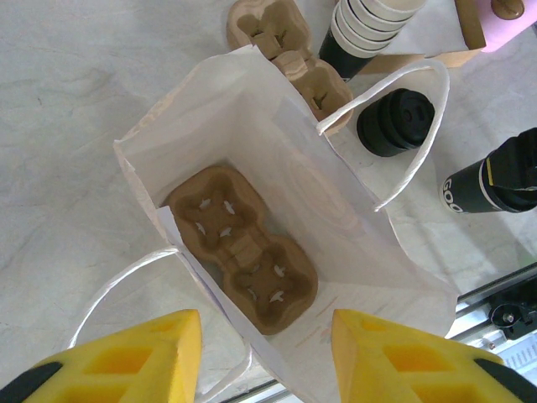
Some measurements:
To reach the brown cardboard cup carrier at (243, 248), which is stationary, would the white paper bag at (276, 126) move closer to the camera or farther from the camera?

Farther

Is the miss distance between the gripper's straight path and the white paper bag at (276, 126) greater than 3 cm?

No

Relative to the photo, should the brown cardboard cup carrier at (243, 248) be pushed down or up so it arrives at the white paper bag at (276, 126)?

Up

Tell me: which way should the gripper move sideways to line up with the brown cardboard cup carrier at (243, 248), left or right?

Left

